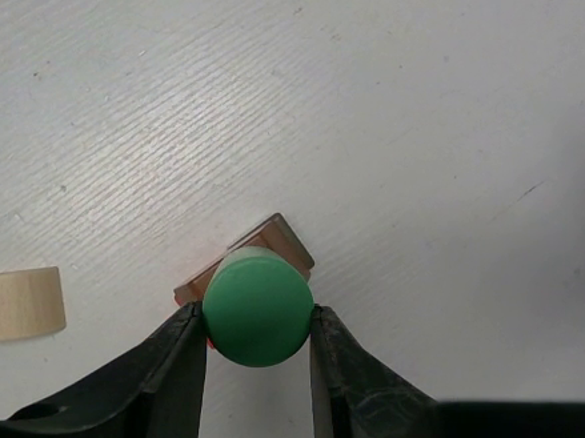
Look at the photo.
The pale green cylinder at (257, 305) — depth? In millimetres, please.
Close to 135 mm.

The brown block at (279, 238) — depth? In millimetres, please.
Close to 216 mm.

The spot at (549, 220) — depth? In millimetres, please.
Close to 278 mm.

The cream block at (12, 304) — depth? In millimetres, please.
Close to 222 mm.

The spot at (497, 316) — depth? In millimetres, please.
Close to 273 mm.

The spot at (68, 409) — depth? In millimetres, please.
Close to 71 mm.

